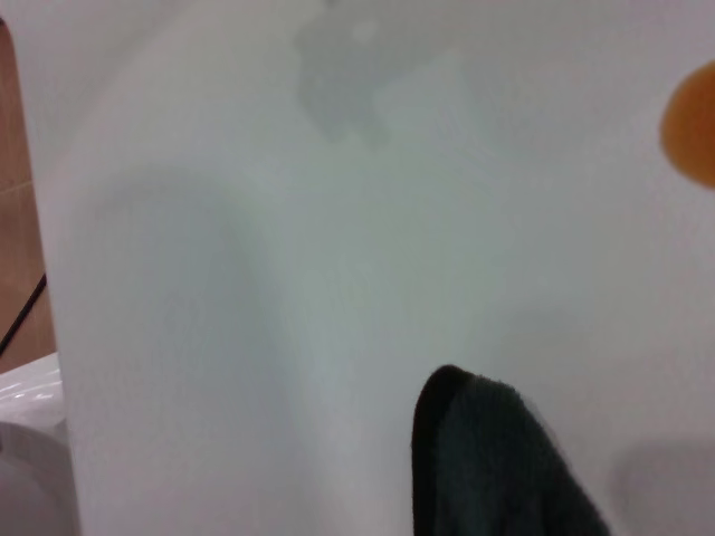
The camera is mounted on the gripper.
How much distance separates the camera from the surface at (592, 178)?
9.1 inches.

Along the viewing direction, how far away is the surface at (556, 227)?
9.0 inches.

Looking at this photo, what's the depth of the surface at (670, 38)?
9.4 inches.

How far is the surface at (524, 143) from where the picture was taken?
9.3 inches.

distance from camera to the surface at (591, 25)?
9.6 inches.

How far is the surface at (539, 36) from me, looking through this camera?
9.6 inches.

